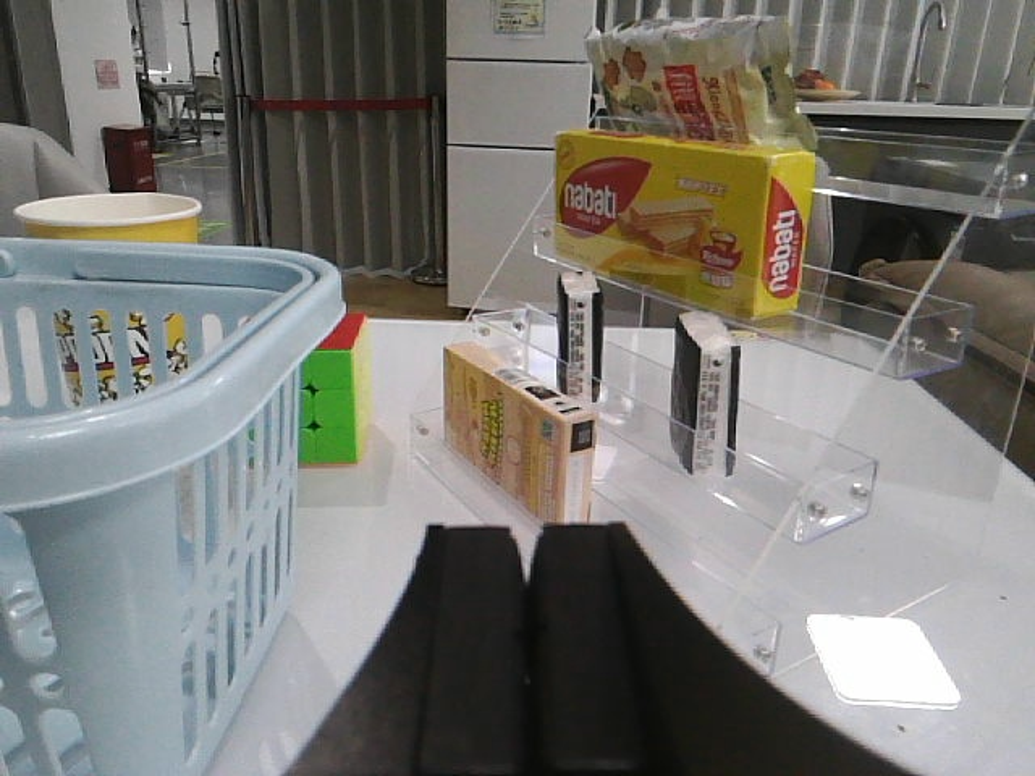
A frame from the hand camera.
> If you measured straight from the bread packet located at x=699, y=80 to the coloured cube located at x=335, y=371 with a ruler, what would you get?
Roughly 12.0 inches
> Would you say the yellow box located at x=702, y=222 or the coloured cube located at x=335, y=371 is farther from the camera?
The coloured cube
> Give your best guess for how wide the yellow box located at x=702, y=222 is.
Roughly 3.7 inches
